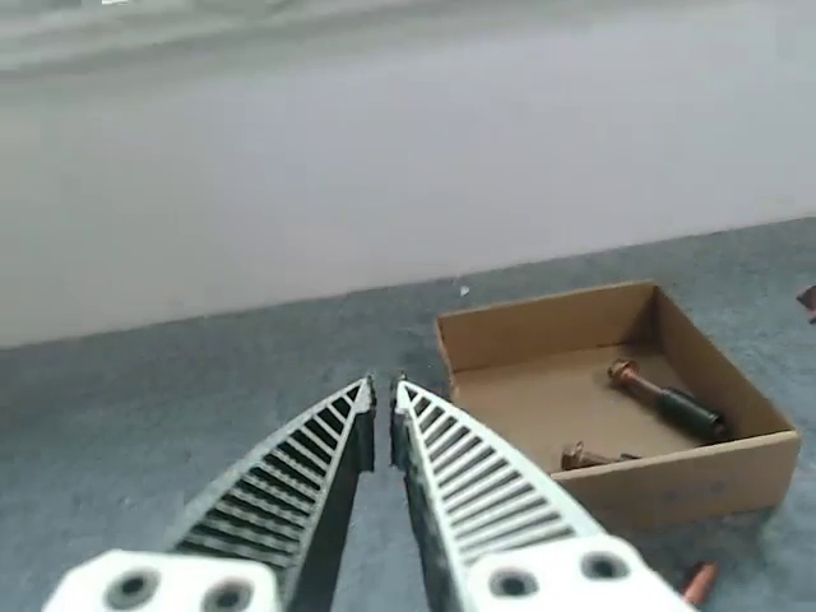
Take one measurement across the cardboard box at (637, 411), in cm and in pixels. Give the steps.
Actual span ~ 17.9 cm
Edge pixels: (507, 305), (757, 508)
Span in pixels = sqrt((757 - 507)**2 + (508 - 305)**2) = 322 px
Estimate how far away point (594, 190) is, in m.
0.502
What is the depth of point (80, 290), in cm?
53.1
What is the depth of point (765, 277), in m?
0.460
